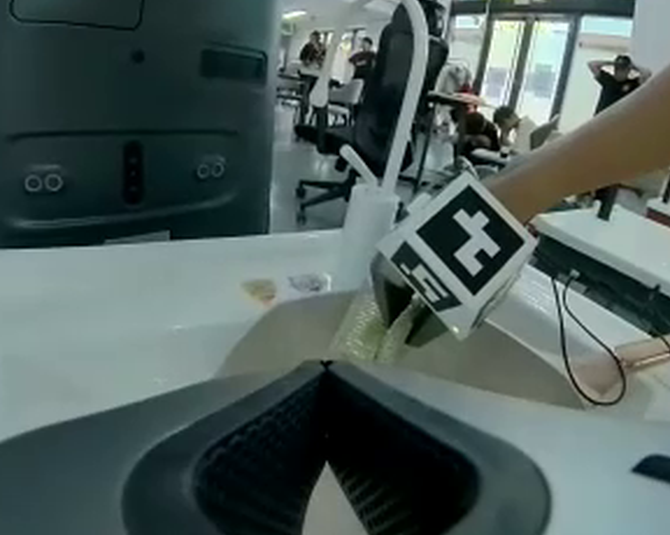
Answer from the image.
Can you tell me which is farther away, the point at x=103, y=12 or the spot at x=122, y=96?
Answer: the spot at x=122, y=96
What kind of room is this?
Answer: An office or lab-like room
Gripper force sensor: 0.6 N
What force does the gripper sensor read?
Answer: The gripper force sensor reads 0.6 N.
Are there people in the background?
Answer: Yes, there are several.
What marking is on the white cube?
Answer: It has black-and-white square marker patterns on its faces.
